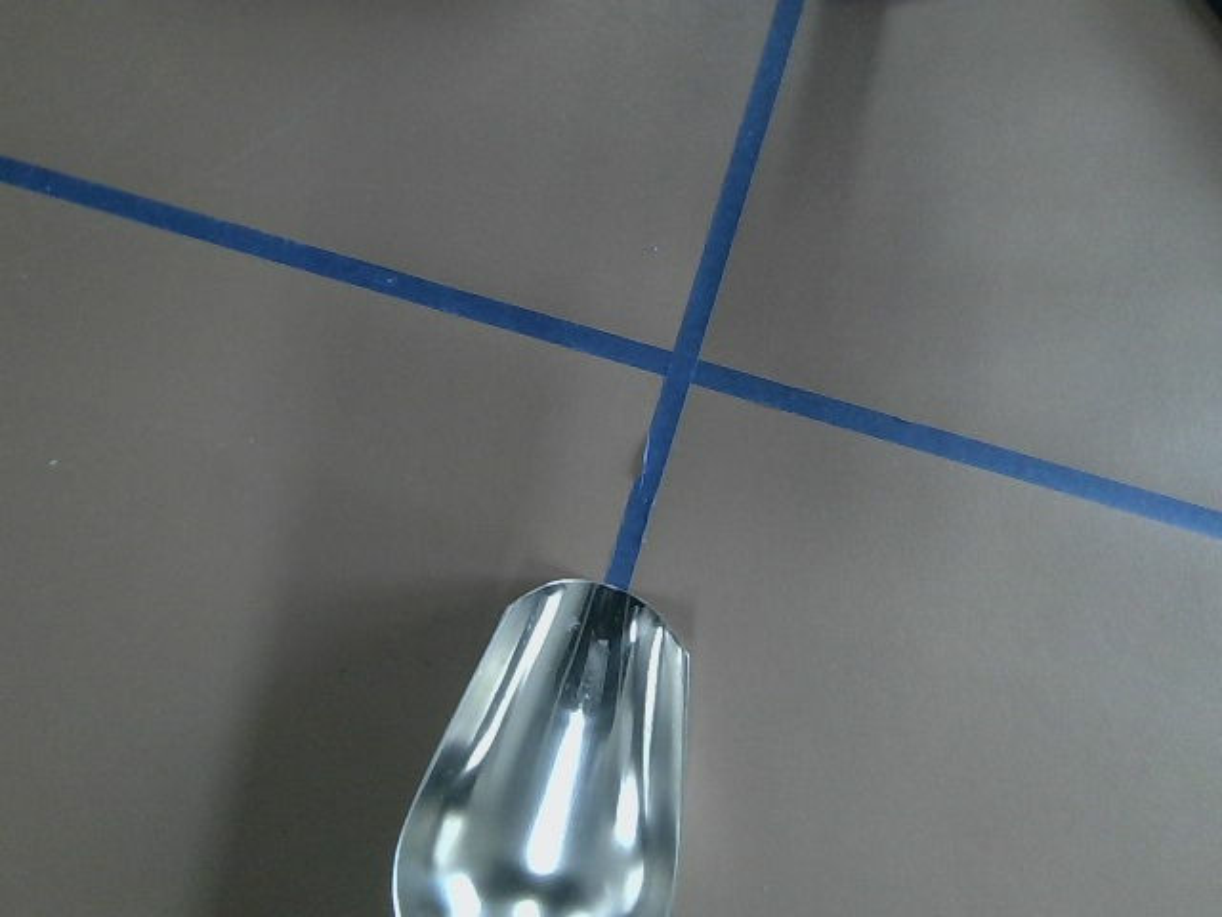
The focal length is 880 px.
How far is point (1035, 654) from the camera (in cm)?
34.3
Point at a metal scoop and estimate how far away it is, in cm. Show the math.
Pixel: (545, 810)
Edge pixels: (440, 746), (682, 757)
Size in pixels = sqrt((682 - 440)^2 + (757 - 746)^2) = 242 px
Real size: about 8.9 cm
Depth = focal length * real size / size in pixels = 880 * 8.9 / 242 = 32.4 cm
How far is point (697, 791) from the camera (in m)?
0.344
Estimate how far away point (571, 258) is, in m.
0.343
